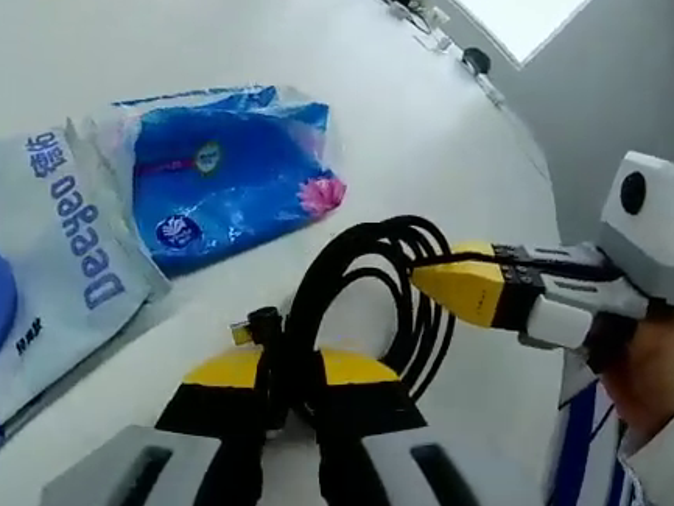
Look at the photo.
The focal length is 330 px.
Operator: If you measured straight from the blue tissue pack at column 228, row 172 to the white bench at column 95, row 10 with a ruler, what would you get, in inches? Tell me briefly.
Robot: About 7.7in apart.
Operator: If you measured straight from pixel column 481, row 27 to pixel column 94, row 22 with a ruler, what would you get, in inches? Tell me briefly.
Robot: About 77.1in apart.
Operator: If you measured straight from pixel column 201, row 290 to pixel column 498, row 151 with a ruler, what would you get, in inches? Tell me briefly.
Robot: About 25.3in apart.
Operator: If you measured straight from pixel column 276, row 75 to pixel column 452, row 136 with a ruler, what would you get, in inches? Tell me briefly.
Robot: About 11.5in apart.
